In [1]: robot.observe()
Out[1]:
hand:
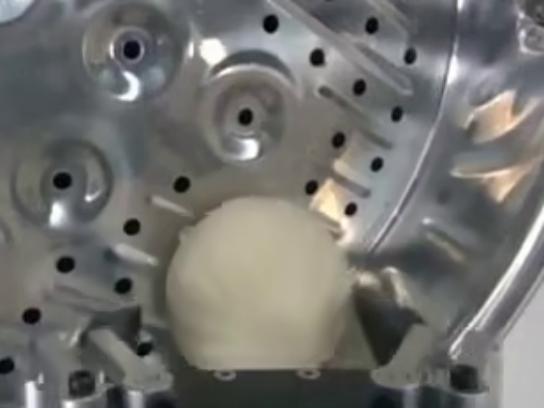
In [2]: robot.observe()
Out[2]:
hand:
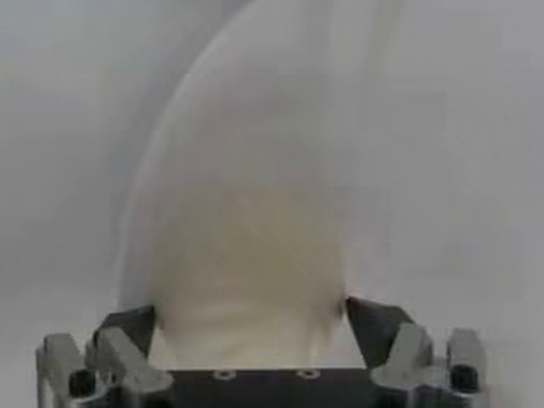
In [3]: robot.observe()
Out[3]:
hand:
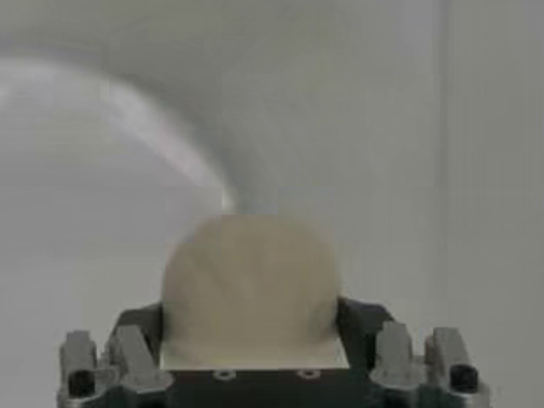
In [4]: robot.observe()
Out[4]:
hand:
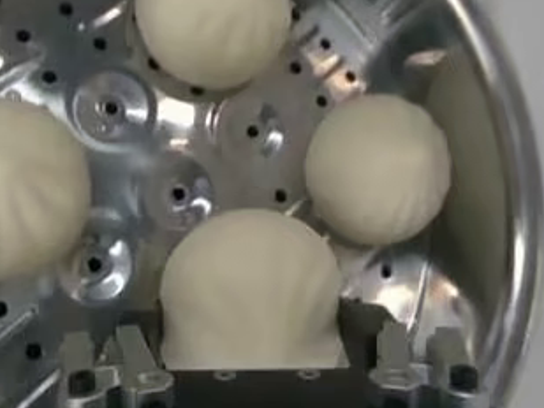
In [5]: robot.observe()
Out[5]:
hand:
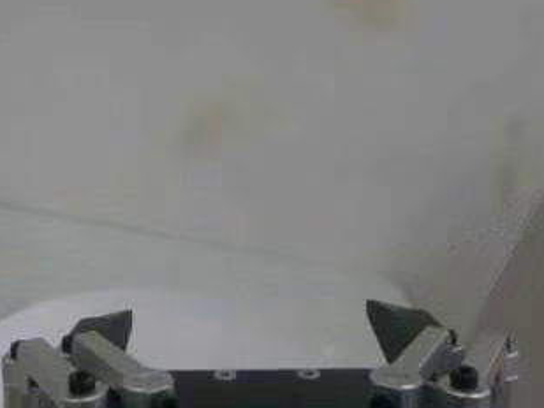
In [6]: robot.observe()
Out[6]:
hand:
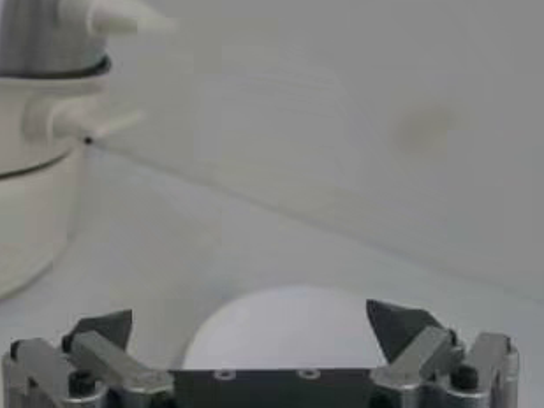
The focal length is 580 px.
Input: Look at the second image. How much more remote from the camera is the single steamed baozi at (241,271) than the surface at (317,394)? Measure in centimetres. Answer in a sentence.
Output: The single steamed baozi at (241,271) is farther from the camera than the surface at (317,394) by 9.7 centimeters.
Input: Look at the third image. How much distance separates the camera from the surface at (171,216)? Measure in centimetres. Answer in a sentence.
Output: From where the picture was taken, the surface at (171,216) is about 40.5 centimeters away.
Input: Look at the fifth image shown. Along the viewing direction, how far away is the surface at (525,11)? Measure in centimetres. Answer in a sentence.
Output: Relative to the camera, the surface at (525,11) sits at a depth of 67.2 centimeters.
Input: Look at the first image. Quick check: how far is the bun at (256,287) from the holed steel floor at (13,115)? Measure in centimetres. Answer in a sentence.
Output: The distance separating the bun at (256,287) and the holed steel floor at (13,115) is roughly 11.2 centimeters.
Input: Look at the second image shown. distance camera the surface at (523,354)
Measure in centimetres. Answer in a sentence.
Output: The surface at (523,354) appears at a camera distance of 28.5 centimeters.
